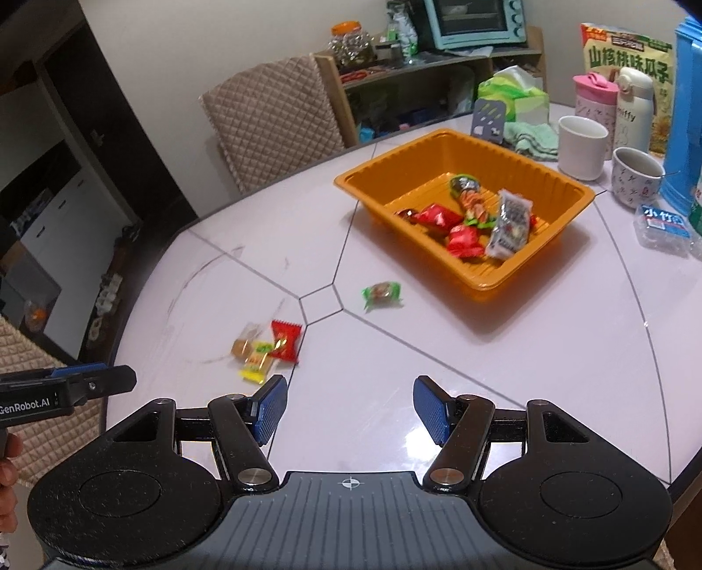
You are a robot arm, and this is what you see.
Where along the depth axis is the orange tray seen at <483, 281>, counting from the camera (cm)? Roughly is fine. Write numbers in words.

twenty-six centimetres

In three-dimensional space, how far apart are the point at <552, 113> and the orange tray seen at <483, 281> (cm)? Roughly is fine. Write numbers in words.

sixty-three centimetres

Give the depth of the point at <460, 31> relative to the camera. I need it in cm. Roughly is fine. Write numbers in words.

eighty-five centimetres

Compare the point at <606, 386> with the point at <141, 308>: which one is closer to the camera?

the point at <606, 386>

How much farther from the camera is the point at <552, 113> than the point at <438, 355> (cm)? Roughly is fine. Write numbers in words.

twenty-six centimetres

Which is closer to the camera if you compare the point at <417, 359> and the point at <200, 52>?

the point at <417, 359>

